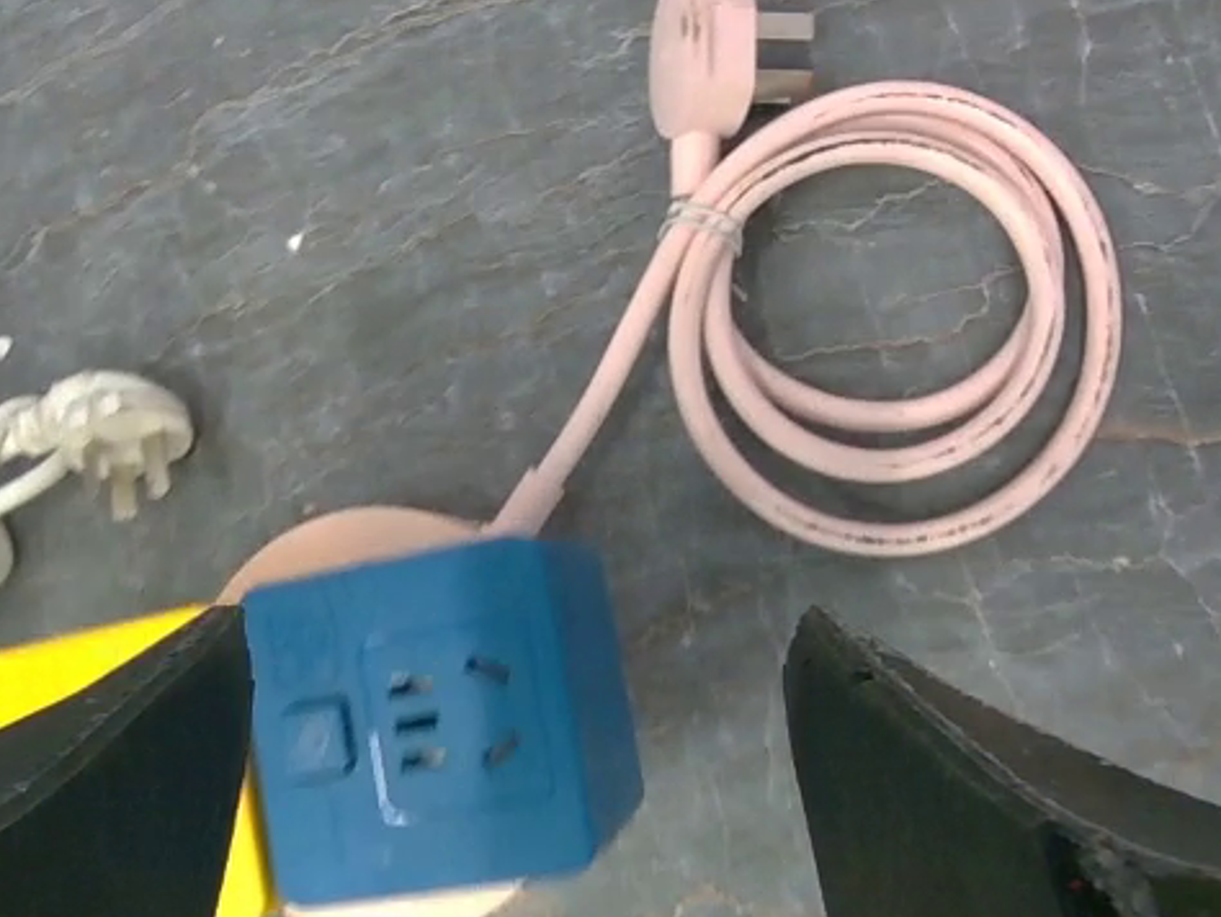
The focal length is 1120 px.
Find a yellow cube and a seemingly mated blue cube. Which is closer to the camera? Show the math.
Yellow cube: at (24, 678), depth ≈ 21.5 cm
Seemingly mated blue cube: at (449, 768), depth ≈ 19.1 cm
Depths: 19.1 < 21.5
Answer: seemingly mated blue cube
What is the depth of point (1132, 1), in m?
0.26
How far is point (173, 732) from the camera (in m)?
0.12
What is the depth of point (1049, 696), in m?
0.25
